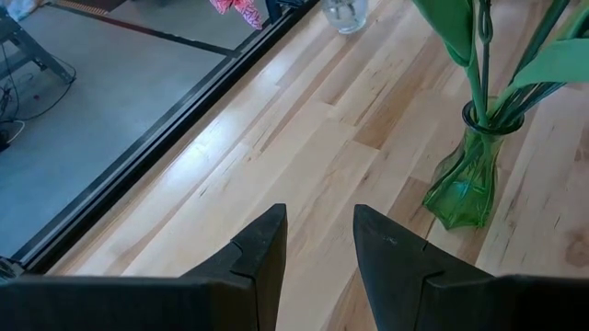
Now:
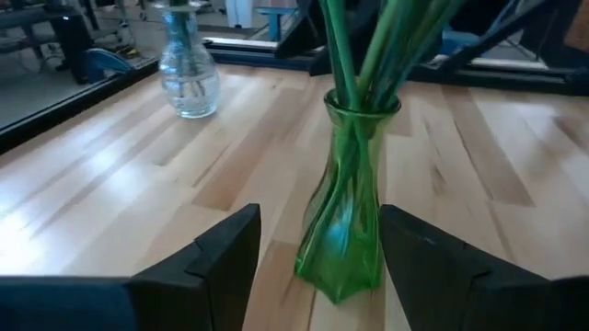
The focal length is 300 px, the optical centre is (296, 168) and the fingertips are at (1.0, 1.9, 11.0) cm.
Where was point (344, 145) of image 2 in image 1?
[472, 141]
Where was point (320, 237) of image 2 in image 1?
[445, 187]
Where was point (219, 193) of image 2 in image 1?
[374, 133]
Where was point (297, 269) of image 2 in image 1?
[424, 202]
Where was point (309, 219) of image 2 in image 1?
[440, 174]
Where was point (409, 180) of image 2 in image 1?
[553, 141]
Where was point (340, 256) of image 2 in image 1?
[458, 200]
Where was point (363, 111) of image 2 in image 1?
[489, 128]
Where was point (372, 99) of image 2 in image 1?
[497, 122]
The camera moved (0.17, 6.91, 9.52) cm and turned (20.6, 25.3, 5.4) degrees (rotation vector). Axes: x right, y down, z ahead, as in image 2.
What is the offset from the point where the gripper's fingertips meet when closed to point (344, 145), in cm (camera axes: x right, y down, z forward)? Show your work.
Match in image 1: (472, 141)
Lens distortion: small
With the camera's turn undone = (472, 141) rotated by (-20.6, -25.3, -5.4) degrees = (326, 240)
Disparity in y = 240 - 145 = 95 px
Pixels from centre = 240 - 168 = 72 px
Depth = (focal length × move down - pixels from centre × move ahead) / disparity = (300 × 6.91 - 72 × 9.52) / 95 = (2073 - 685.44) / 95 = 1387.56 / 95 = 14.6 cm
Right of the camera = (x - centre x) × depth / focal length = (344 - 296) × 14.6 / 300 = 2.3 cm
Down from the camera = (y - centre y) × depth / focal length = (145 - 168) × 14.6 / 300 = -1.1 cm
From the fingertips = (right, down, depth) - fingertips = (2.3, -1.1, 14.6) - (1.0, 1.9, 11.0) = (1.3, -3.0, 3.6) cm
Would closing now pinch that exact spot? no
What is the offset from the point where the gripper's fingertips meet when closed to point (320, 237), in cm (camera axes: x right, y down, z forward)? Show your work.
Match in image 1: (445, 187)
Lens distortion: small
With the camera's turn undone = (445, 187) rotated by (-20.6, -25.3, -5.4) degrees = (312, 287)
Disparity in y = 287 - 237 = 50 px
Pixels from centre = 287 - 168 = 119 px
Depth = (focal length × move down - pixels from centre × move ahead) / disparity = (300 × 6.91 - 119 × 9.52) / 50 = (2073 - 1132.88) / 50 = 940.12 / 50 = 18.8 cm
Right of the camera = (x - centre x) × depth / focal length = (320 - 296) × 18.8 / 300 = 1.5 cm
Down from the camera = (y - centre y) × depth / focal length = (237 - 168) × 18.8 / 300 = 4.3 cm
From the fingertips = (right, down, depth) - fingertips = (1.5, 4.3, 18.8) - (1.0, 1.9, 11.0) = (0.5, 2.4, 7.8) cm
Would closing now pinch that exact spot? no
